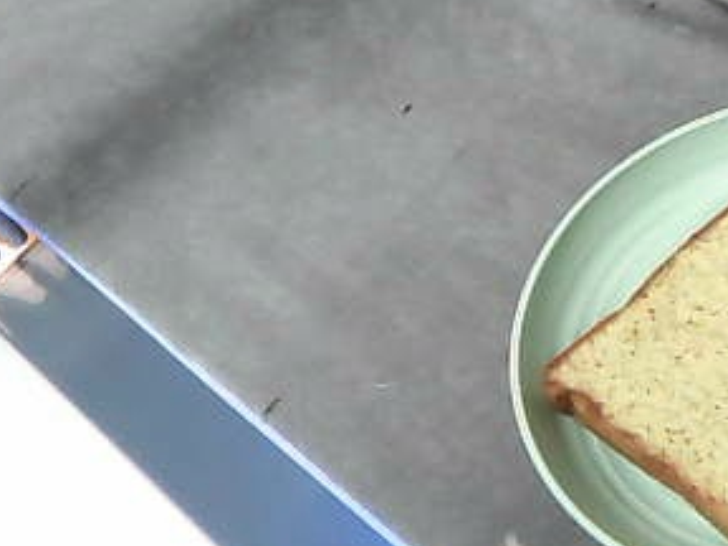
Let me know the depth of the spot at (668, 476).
Looks like 14 inches.
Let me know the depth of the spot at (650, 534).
Looks like 14 inches.
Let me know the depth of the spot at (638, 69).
Looks like 19 inches.
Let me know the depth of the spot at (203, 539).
Looks like 17 inches.
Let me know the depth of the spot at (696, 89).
Looks like 18 inches.
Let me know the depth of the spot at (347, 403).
Looks like 18 inches.
